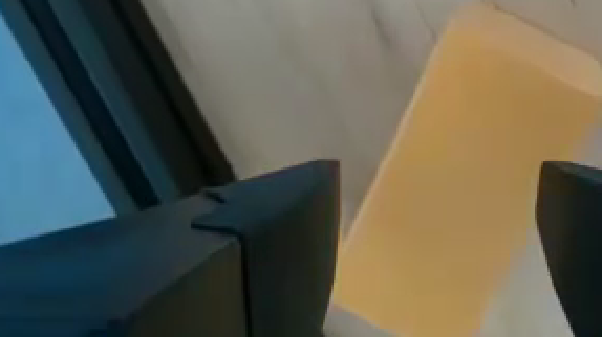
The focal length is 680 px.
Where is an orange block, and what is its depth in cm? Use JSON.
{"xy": [508, 99], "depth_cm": 12.0}
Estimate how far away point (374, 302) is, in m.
0.138
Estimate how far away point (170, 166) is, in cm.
16.7
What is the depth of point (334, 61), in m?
0.161
